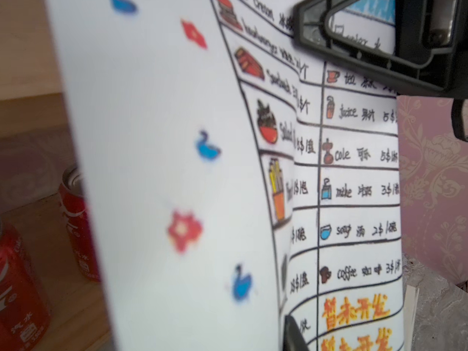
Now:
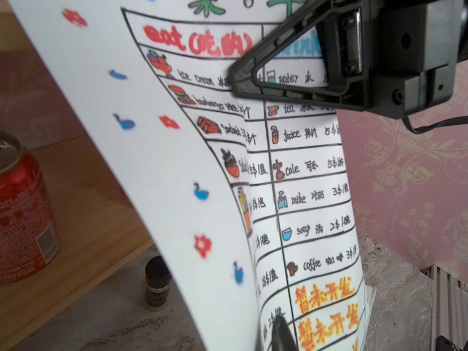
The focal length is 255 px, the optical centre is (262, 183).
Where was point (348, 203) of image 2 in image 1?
[397, 208]
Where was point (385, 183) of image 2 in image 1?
[414, 197]
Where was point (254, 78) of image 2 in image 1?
moved
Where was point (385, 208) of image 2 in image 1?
[415, 221]
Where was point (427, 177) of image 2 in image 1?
[458, 190]
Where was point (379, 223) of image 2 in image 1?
[410, 237]
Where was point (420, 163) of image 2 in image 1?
[449, 177]
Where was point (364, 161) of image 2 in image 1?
hidden
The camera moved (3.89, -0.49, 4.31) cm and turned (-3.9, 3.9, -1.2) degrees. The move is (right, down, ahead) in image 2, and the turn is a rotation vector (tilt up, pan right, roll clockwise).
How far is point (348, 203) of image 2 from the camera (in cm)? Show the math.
Match in image 1: (397, 208)
Lens distortion: small
Corrected for the turn = (397, 208) rotated by (3.9, -3.9, 1.2) degrees = (375, 193)
Disparity in x = 375 - 348 = 27 px
Pixels from centre = 375 - 262 = 113 px
Depth = (focal length * move right - pixels from centre * move ahead) / disparity = (255 * 3.89 - 113 * 4.31) / 27 = (991.95 - 487.03) / 27 = 504.92 / 27 = 18.7 cm
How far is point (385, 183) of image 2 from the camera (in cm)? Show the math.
Match in image 1: (414, 197)
Lens distortion: small
Corrected for the turn = (414, 197) rotated by (3.9, -3.9, 1.2) degrees = (391, 182)
Disparity in x = 391 - 385 = 6 px, too small to triangulate
Estimated depth: about 71.9 cm
